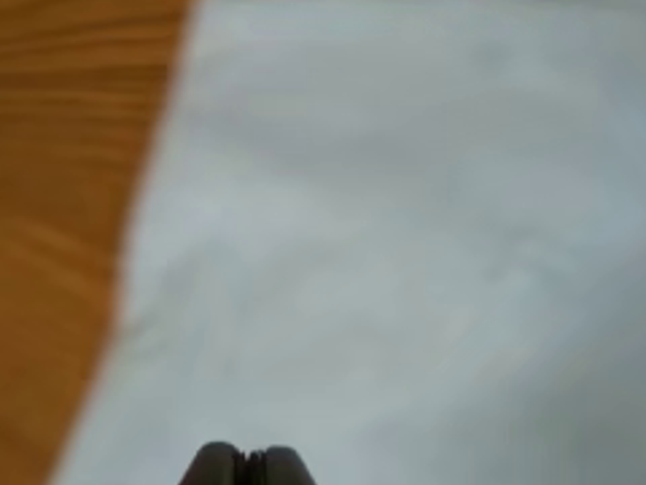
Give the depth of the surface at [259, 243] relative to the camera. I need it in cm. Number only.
23.0

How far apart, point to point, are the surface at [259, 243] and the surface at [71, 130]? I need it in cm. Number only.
11.5

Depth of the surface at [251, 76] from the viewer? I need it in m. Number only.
0.236

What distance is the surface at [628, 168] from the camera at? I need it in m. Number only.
0.189

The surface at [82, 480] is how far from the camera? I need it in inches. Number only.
10.4

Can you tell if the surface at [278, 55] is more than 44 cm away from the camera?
no

